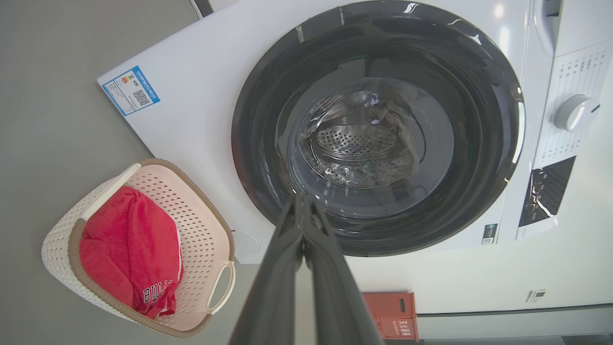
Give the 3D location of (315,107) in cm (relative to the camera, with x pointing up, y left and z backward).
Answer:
(10.3, -2.0, -41.9)

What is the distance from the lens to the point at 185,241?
1.795 feet

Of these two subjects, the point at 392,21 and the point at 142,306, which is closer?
the point at 392,21

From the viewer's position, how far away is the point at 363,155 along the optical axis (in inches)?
18.73

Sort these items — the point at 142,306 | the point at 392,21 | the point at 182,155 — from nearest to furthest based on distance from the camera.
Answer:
the point at 392,21
the point at 142,306
the point at 182,155

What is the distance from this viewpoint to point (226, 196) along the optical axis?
58.1 cm

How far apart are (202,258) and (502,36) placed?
680 millimetres

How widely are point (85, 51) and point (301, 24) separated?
45.9 cm

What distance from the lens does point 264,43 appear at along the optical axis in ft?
1.191

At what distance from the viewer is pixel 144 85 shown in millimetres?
451

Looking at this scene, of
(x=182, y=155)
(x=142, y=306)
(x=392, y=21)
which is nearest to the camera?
(x=392, y=21)

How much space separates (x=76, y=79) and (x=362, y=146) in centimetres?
56.9

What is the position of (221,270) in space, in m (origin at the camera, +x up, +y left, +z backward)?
(-0.236, 0.185, -0.525)

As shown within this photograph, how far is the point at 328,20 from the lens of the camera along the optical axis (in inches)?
12.40

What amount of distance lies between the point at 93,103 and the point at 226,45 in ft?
1.031

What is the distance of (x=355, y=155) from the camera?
47.9 centimetres

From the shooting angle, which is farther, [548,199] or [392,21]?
[548,199]

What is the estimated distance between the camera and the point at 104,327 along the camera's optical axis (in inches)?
15.83

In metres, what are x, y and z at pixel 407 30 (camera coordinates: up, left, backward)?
(0.176, -0.134, -0.302)

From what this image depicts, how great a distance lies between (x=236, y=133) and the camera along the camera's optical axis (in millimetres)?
437

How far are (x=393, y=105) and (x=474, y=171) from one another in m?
0.176

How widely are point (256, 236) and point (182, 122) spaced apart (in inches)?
13.88
